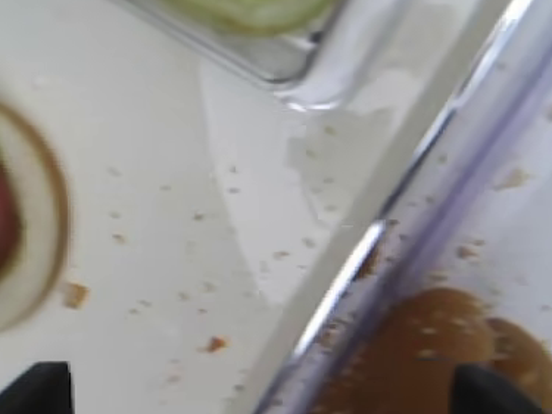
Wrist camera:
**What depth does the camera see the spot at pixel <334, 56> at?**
17.5 cm.

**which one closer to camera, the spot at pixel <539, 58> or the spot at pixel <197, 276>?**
The spot at pixel <539, 58>.

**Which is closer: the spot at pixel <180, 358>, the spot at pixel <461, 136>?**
The spot at pixel <461, 136>.

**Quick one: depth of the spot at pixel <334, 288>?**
24.4 cm.

